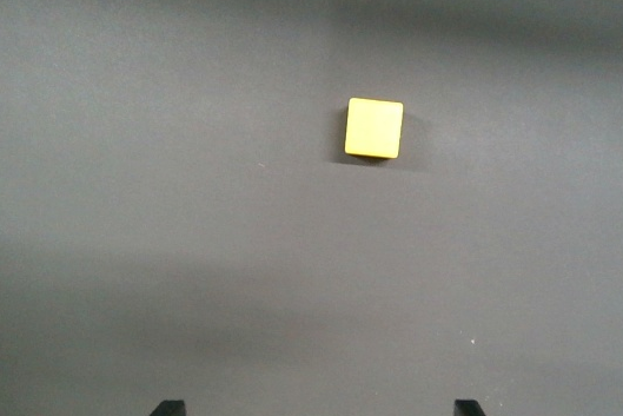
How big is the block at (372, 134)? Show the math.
True span: about 5.4 cm
Endpoints: (370, 158), (376, 99)
Span in the image = sqrt((376 - 370)^2 + (158 - 99)^2) = 59 px
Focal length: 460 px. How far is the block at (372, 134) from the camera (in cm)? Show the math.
Depth = focal length * true span / span in the image = 460 * 5.4 / 59 = 42.1 cm
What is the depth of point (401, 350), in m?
0.516
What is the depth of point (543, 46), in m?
0.451
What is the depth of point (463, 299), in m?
0.503
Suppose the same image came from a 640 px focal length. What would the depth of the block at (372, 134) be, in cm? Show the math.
Depth = focal length * true span / span in the image = 640 * 5.4 / 59 = 58.6 cm
